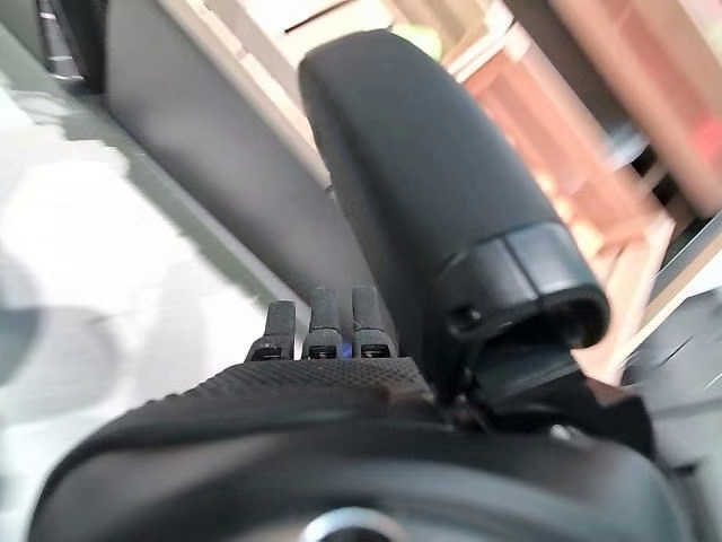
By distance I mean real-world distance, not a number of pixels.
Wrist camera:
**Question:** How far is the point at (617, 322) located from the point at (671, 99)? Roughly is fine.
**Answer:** 308 millimeters

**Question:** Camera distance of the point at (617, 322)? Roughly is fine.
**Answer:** 444 millimeters

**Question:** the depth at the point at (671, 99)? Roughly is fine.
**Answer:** 450 millimeters

